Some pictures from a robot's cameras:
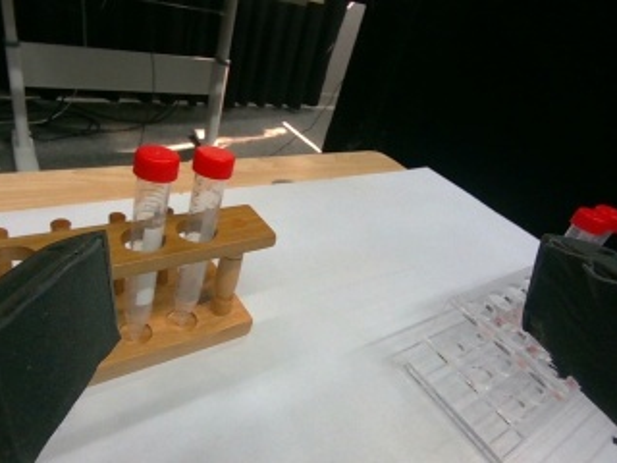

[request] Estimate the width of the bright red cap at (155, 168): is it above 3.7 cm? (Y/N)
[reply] N
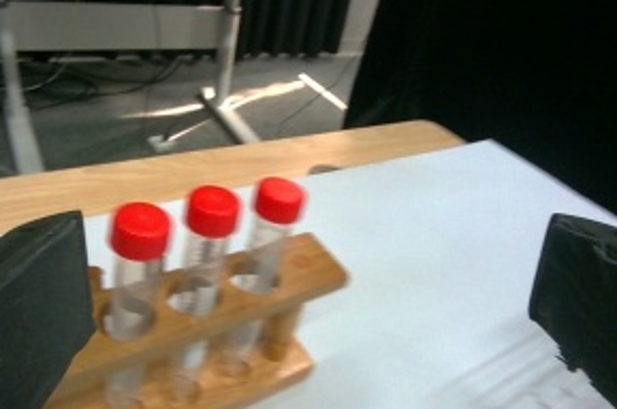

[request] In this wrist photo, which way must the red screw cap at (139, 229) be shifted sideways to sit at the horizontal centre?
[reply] Right
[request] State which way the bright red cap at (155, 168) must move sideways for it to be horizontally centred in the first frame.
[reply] Right
